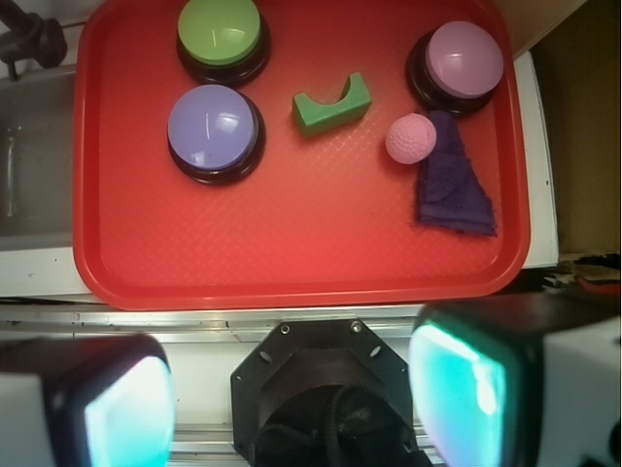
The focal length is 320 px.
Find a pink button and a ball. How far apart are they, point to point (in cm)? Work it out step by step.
Pink button: pixel (462, 59), depth ≈ 26.1 cm
Ball: pixel (410, 138), depth ≈ 26.2 cm
Difference across the image ≈ 8.4 cm
Depth difference = 26.2 − 26.1 = 0.1 cm
Total distance = √(difference across the image² + depth difference²) = √(8.4² + 0.1²) = 8.4 cm
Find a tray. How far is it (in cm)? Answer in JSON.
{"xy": [291, 283], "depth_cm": 29.4}
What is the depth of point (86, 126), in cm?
28.7
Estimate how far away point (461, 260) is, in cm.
29.6
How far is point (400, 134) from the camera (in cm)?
26.5
